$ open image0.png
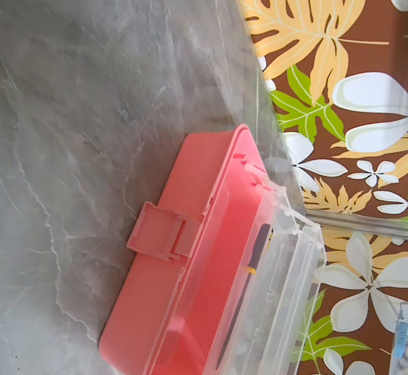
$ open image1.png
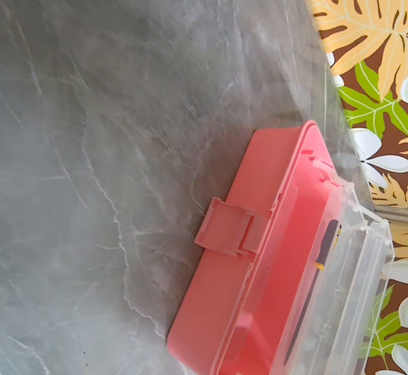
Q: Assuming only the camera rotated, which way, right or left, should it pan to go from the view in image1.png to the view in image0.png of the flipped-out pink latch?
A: right
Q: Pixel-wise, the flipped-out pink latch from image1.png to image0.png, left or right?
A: left
